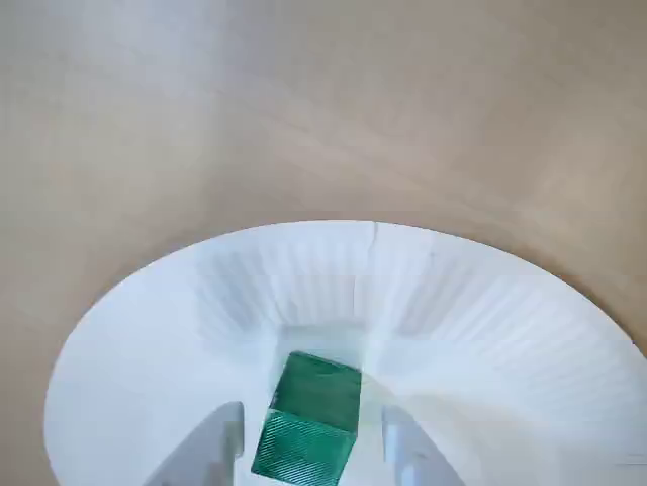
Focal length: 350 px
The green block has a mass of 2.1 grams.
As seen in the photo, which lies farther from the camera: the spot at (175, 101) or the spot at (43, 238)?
spot at (43, 238)
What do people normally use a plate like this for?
It is normally used for serving or holding food.
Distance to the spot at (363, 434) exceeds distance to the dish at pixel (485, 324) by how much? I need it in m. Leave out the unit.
0.024
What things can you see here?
A green block, a white plate, gripper fingertips and a wooden-looking surface.
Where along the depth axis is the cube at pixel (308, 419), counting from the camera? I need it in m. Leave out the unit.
0.087
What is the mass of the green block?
The green block has a mass of 2.1 grams.
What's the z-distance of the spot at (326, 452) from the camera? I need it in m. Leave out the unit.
0.088
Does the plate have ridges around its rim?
Yes, it does.
